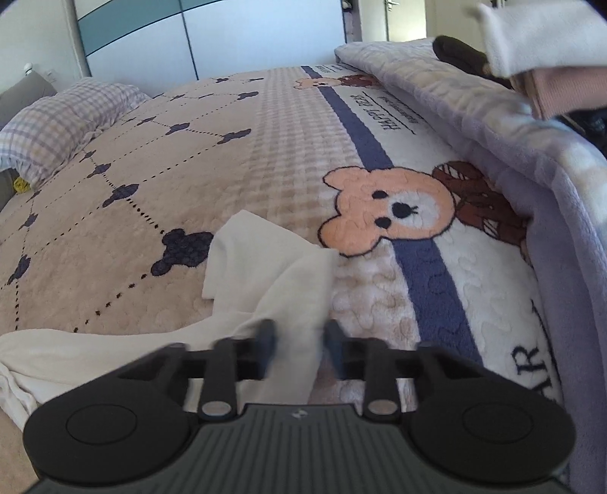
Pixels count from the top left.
**Question:** Of the two, the point at (227, 81) and the point at (305, 78), which one is farther back?
**Answer:** point at (227, 81)

**Question:** The point at (76, 184) is how far from the camera? Give it in metres. Round it. Leave out the unit.
**Answer:** 0.46

**Question:** Where along the depth axis is the point at (134, 239), counting from the camera? Give it in metres. Round it. Leave out the unit.
**Answer:** 0.27

**Question:** Tell me the distance from the viewpoint to the point at (254, 51). Give it in metres. Round it. Leave out the unit.
**Answer:** 1.29

